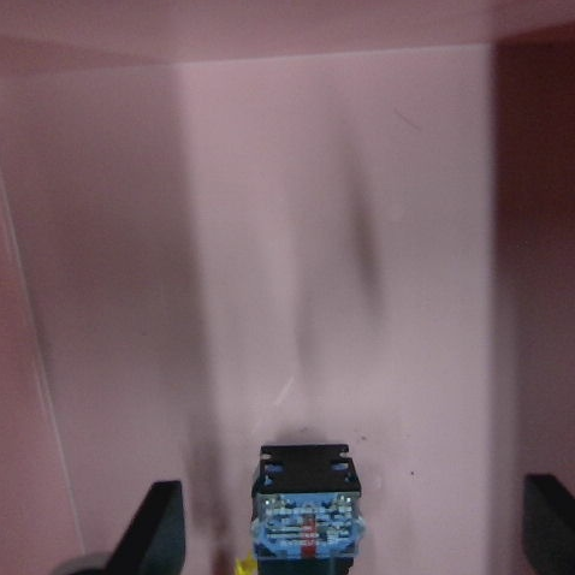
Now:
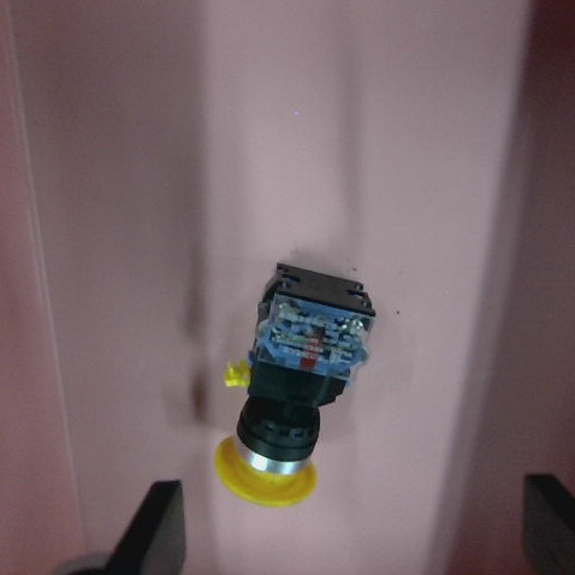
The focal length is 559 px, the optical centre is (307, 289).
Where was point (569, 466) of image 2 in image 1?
out of view
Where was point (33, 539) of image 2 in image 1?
out of view
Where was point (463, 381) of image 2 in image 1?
[488, 521]
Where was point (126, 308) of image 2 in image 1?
hidden
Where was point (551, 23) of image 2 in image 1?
[513, 198]
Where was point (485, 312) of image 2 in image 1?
[498, 454]
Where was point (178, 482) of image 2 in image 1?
on the gripper
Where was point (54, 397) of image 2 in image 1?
out of view
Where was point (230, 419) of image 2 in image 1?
out of view
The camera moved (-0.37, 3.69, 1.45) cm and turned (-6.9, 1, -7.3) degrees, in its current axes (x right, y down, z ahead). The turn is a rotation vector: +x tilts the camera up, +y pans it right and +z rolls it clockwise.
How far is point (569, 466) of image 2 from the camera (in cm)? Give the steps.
Same point in image 1: out of view, so can't triangulate
Estimated depth ~ 23.8 cm
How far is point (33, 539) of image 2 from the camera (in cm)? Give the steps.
Same point in image 1: out of view, so can't triangulate
Estimated depth ~ 19.6 cm
